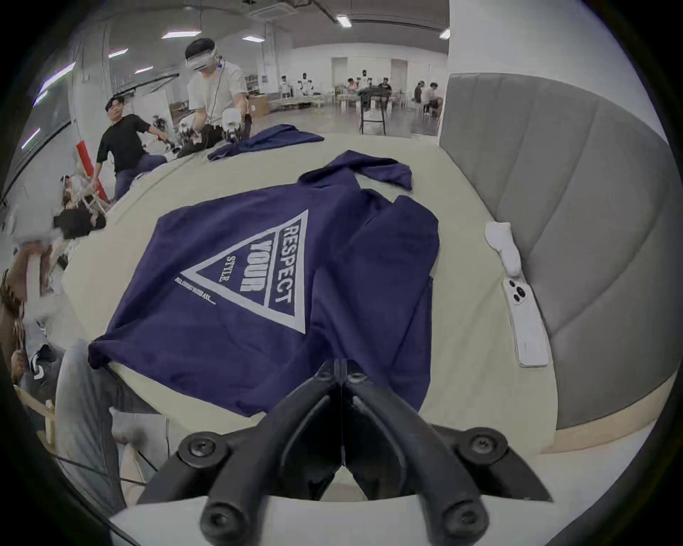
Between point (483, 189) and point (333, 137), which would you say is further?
point (333, 137)

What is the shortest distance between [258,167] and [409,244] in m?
0.570

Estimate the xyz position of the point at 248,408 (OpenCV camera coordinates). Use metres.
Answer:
(-0.097, 0.140, 0.166)

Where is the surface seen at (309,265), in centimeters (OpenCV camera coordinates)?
(-4.5, -1.1, 28.0)

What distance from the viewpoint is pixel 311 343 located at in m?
0.192

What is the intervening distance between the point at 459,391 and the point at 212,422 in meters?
0.298

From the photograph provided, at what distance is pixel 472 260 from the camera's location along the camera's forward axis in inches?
12.39

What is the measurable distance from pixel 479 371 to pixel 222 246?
0.457 meters

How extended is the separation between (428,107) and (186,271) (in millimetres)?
7419

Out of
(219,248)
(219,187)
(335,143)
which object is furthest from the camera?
(335,143)

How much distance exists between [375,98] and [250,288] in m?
3.100

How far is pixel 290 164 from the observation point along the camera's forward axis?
0.579m

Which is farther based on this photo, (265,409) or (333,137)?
(333,137)

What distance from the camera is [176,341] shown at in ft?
0.702

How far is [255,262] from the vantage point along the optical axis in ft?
1.005

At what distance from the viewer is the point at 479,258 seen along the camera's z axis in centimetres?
31.8

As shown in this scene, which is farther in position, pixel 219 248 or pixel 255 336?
pixel 219 248

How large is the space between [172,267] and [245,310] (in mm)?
201

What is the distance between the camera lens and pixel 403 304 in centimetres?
25.6

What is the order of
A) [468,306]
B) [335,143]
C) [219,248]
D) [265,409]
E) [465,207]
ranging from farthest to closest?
[335,143] → [465,207] → [219,248] → [468,306] → [265,409]

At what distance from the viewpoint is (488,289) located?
27.5 centimetres

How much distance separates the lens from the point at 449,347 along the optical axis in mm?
225

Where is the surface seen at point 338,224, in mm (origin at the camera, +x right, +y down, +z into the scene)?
(-5, -80, 324)
